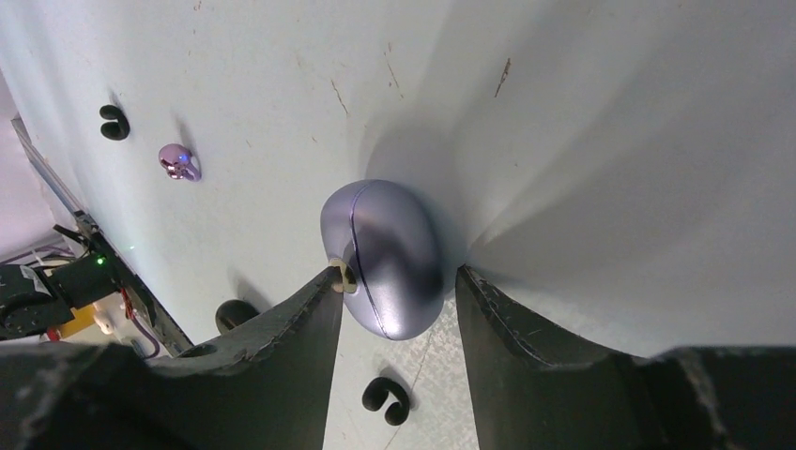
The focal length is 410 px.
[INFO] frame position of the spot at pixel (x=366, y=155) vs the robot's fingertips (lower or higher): higher
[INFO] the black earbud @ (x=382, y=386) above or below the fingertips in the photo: below
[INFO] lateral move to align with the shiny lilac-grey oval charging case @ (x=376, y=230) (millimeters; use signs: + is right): -8
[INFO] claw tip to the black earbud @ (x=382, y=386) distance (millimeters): 95
